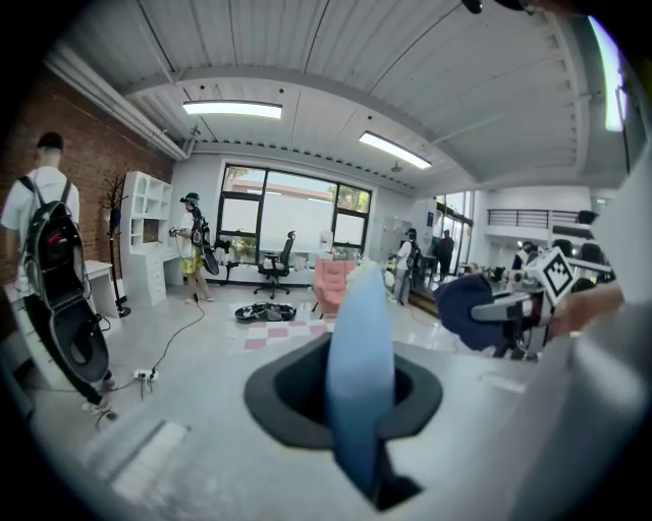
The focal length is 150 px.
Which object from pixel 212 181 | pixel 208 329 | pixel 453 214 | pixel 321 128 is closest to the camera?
pixel 208 329

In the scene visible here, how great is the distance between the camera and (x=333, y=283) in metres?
2.28

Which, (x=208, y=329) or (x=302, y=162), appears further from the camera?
(x=302, y=162)

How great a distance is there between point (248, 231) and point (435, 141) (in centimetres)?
381.7

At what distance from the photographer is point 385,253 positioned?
3.70 m

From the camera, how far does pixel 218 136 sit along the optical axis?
210.0 centimetres

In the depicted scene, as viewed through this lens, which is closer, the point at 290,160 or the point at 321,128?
the point at 321,128

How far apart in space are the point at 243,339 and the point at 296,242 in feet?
7.83

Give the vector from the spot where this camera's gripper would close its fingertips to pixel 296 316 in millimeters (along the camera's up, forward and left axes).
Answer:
(-800, 2018, 530)

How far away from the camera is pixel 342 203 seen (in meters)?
3.69

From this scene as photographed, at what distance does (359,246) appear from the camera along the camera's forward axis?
3.98 metres

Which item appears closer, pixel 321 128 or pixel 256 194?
pixel 321 128

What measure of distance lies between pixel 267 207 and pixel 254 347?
10.761 feet

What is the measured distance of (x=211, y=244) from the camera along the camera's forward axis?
272.7 centimetres

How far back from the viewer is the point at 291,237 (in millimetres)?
2848

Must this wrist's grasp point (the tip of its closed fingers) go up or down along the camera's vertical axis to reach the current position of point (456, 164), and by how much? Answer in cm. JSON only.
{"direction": "up", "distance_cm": 169.1}

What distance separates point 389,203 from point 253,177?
11.279 feet

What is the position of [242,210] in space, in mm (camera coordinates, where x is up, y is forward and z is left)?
(1069, 3026, 1976)

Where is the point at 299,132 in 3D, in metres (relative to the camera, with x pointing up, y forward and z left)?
(2.173, 2.187, 0.584)

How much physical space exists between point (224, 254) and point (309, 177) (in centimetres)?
256.3

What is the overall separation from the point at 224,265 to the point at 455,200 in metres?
6.51

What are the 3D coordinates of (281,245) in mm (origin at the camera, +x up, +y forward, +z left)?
(291, 3374, 1157)

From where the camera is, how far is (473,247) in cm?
389.2

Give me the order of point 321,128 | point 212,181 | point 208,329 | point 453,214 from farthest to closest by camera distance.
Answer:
point 453,214 → point 212,181 → point 321,128 → point 208,329

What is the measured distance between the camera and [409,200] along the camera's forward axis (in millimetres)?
4072

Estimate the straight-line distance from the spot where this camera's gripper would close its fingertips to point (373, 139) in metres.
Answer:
2.33

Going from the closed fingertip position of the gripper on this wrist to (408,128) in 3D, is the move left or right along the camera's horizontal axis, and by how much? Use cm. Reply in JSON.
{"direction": "right", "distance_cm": 97.1}
